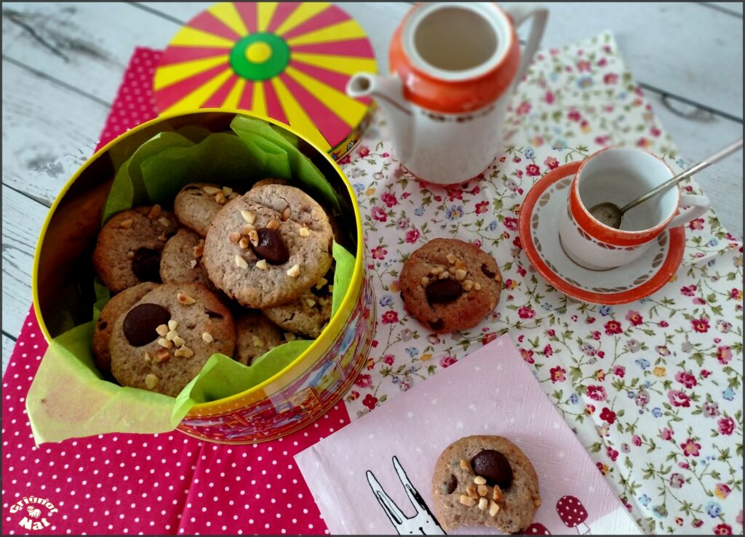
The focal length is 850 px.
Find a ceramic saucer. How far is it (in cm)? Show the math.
Pixel: (576, 274)
Endpoints: (521, 213), (659, 287)
Span in pixels = sqrt((659 - 521)^2 + (287 - 213)^2) = 157 px
True span: about 10.4 cm
Distance from the camera = focal length * true span / span in pixels = 850 * 10.4 / 157 = 56.3 cm
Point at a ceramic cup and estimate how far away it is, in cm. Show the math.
Pixel: (621, 191)
Endpoints: (562, 241), (674, 174)
Span in pixels = sqrt((674 - 562)^2 + (241 - 174)^2) = 131 px
True span: about 8.2 cm
Distance from the camera = focal length * true span / span in pixels = 850 * 8.2 / 131 = 53.2 cm
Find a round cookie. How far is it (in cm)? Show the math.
Pixel: (268, 246)
Endpoints: (212, 280), (324, 213)
Span in pixels = sqrt((324 - 212)^2 + (280 - 213)^2) = 131 px
True span: about 7.7 cm
Distance from the camera = focal length * true span / span in pixels = 850 * 7.7 / 131 = 50.0 cm
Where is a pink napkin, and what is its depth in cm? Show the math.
Pixel: (444, 422)
Endpoints: (295, 458), (584, 449)
Span in pixels = sqrt((584 - 295)^2 + (458 - 449)^2) = 289 px
True span: about 18.1 cm
Distance from the camera = focal length * true span / span in pixels = 850 * 18.1 / 289 = 53.2 cm
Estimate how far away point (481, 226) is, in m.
0.594
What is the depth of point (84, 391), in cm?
46.2
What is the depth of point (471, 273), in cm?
55.4
